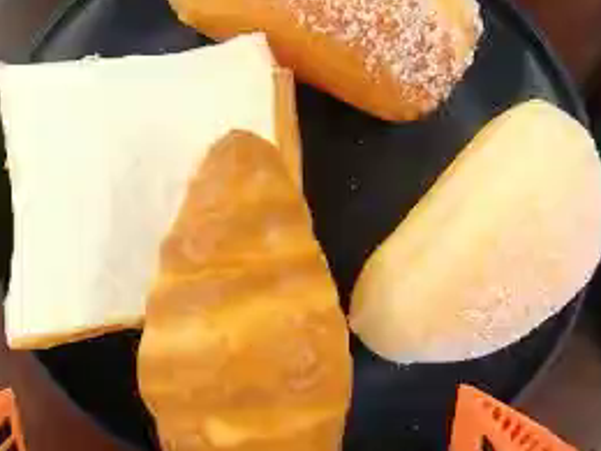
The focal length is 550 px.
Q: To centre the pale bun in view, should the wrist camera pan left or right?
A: right
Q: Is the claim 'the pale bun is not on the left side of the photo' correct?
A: yes
